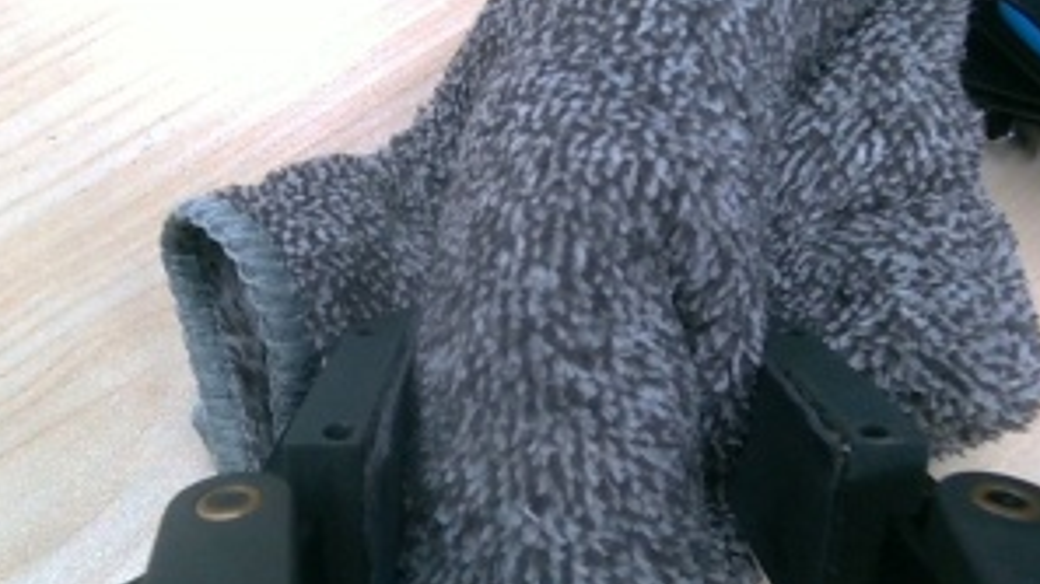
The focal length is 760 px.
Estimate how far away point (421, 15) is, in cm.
15.3
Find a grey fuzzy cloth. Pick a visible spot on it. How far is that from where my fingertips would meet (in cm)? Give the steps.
Where the fingertips would meet: pixel (570, 369), depth ≈ 11.2 cm
Grey fuzzy cloth: pixel (677, 169), depth ≈ 7.8 cm
Forward = object depth − fingertip depth = 7.8 − 11.2 = -3.4 cm
Right of the fingertips ≈ 0.8 cm
Down from the fingertips ≈ -2.3 cm
Straight-line distance = √(forward² + right² + down²) = √((-3.4)² + 0.8² + (-2.3)²) = 4.2 cm
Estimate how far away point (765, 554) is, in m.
0.081
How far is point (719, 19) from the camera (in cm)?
8.5
